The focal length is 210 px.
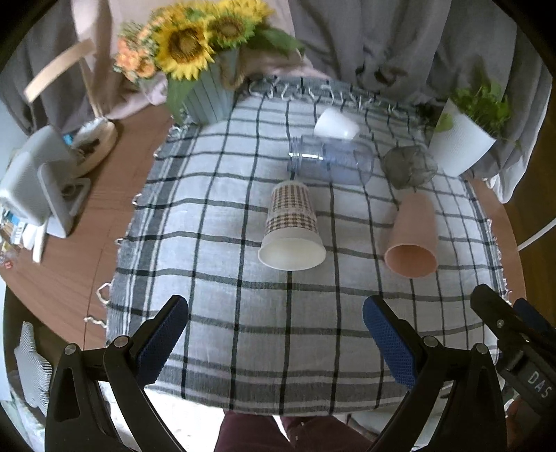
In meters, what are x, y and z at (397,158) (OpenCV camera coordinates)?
(0.196, -0.125, 0.288)

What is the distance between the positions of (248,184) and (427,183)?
1.135 feet

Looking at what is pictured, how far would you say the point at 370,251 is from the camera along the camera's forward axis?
10.70 inches

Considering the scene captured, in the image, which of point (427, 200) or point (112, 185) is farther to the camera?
point (112, 185)

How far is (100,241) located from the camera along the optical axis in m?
0.269

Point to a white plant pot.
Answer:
(462,139)

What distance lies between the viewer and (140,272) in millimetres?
247

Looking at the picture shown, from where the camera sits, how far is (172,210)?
0.288m

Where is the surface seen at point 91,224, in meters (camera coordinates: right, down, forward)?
(-0.336, -0.022, 0.282)

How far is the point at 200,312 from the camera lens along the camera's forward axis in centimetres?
23.1

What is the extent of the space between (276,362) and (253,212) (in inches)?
7.64

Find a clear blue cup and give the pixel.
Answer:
(330, 160)

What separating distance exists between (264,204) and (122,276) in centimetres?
23.2

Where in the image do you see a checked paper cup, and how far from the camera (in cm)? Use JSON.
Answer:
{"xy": [292, 226], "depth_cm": 21.1}

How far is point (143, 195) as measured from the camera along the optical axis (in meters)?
0.301

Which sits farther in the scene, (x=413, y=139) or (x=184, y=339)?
(x=413, y=139)

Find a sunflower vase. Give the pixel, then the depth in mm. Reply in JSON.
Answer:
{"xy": [205, 90], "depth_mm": 299}

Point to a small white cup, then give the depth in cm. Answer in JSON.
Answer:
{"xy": [335, 123], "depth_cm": 30.8}

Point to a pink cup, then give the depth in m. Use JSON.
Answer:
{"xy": [414, 240], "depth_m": 0.207}

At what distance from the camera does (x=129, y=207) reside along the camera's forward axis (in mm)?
296

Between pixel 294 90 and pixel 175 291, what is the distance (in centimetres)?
48.0

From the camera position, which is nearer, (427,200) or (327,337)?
(327,337)

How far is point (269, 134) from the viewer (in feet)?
1.205
